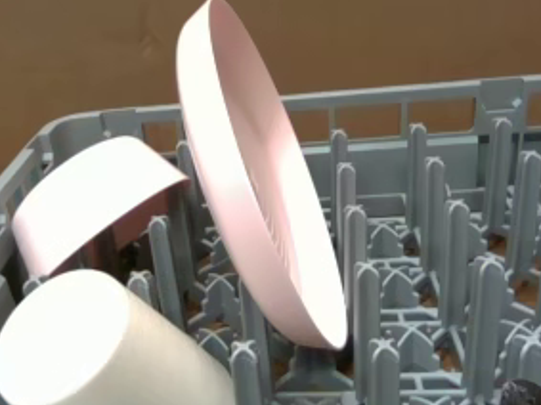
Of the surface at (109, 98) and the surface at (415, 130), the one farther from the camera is the surface at (109, 98).
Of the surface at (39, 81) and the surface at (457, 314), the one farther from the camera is the surface at (39, 81).
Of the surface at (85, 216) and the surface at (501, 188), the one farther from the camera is the surface at (501, 188).
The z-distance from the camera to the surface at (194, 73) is 25 cm.
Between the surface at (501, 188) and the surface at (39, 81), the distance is 44 cm.
